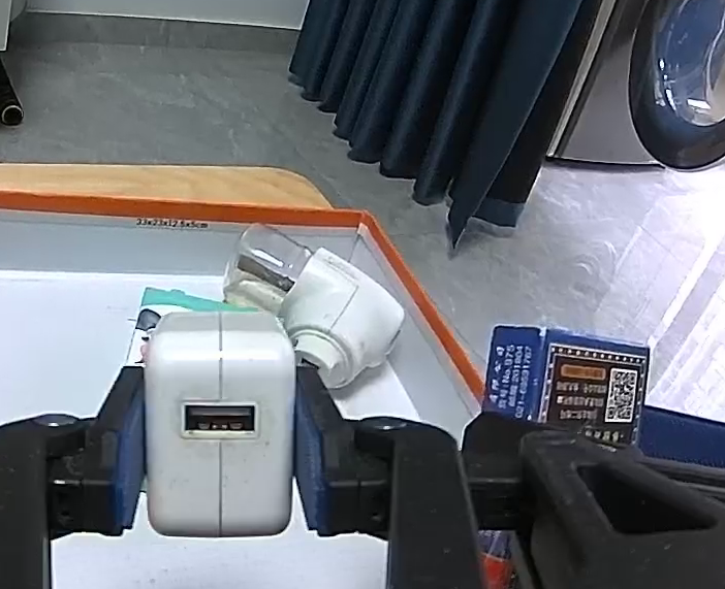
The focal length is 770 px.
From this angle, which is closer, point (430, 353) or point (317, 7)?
point (430, 353)

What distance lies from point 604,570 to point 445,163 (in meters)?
1.361

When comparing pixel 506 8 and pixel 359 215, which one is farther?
pixel 506 8

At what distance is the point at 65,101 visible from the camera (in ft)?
4.399

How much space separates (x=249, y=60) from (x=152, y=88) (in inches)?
13.79

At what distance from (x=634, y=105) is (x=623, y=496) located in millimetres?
1699

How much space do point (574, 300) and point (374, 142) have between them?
49.6 cm

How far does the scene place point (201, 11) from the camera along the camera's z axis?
1.660m

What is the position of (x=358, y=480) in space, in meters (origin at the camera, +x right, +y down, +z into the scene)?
(0.000, 0.024, 0.099)

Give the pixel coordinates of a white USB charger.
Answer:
(220,420)

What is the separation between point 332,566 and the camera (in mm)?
307

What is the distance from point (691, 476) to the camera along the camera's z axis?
137 millimetres

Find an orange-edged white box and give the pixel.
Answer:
(414, 275)

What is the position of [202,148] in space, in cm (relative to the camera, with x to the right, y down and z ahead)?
(-28.9, -26.7, 136.5)

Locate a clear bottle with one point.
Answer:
(262, 264)

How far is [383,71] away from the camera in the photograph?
1.419m

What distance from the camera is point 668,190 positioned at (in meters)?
2.036

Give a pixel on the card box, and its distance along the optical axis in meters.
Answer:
[569,384], 0.199 meters

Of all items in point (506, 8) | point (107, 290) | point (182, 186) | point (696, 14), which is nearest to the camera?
point (107, 290)

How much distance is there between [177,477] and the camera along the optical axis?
11.9 cm

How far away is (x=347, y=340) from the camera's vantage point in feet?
1.197
